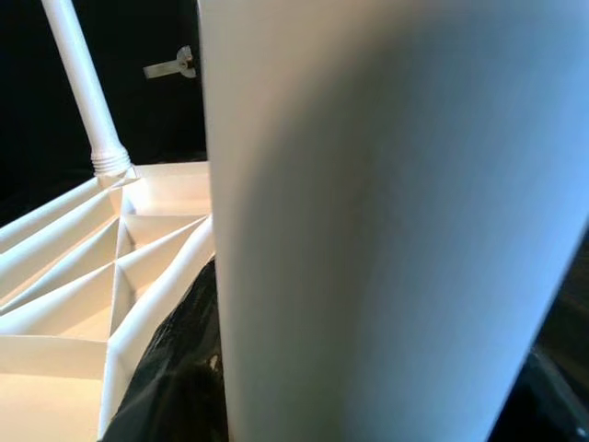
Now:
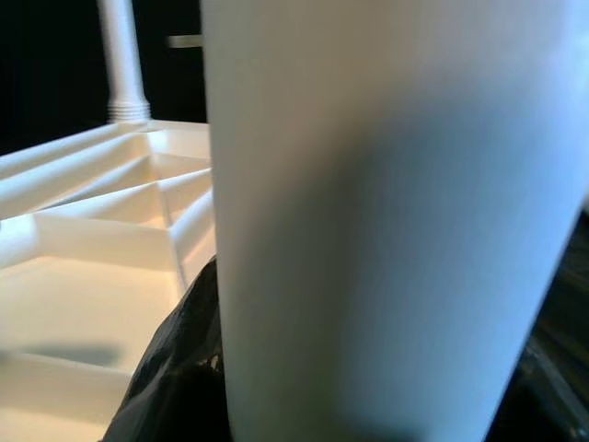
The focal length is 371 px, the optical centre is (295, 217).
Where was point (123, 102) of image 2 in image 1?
[102, 154]
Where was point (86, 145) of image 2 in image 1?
[68, 208]
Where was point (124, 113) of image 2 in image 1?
[104, 165]
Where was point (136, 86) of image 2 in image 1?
[112, 135]
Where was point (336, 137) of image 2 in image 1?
out of view
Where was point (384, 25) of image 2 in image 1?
out of view
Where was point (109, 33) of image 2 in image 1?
[75, 87]
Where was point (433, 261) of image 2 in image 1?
out of view
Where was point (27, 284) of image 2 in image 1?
out of view
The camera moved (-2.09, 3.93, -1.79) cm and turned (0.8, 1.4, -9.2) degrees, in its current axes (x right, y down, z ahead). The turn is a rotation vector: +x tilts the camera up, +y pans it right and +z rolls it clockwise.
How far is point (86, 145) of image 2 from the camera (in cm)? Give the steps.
In image 1: (68, 208)
Lens distortion: small
Without the rotation = (68, 208) rotated by (-0.8, -1.4, 9.2) degrees = (60, 176)
Shift in y = 176 - 145 = 31 px
Pixels from centre = 176 - 217 = -41 px
Depth = (focal length × move down - pixels from centre × move ahead) / shift = (371 × 3.93 - (-41) × (-1.79)) / 31 = (1458.03 - 73.39) / 31 = 1384.64 / 31 = 44.7 cm
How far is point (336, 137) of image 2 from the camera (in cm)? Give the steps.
In image 1: out of view, so can't triangulate
Estimated depth ≈ 4.8 cm
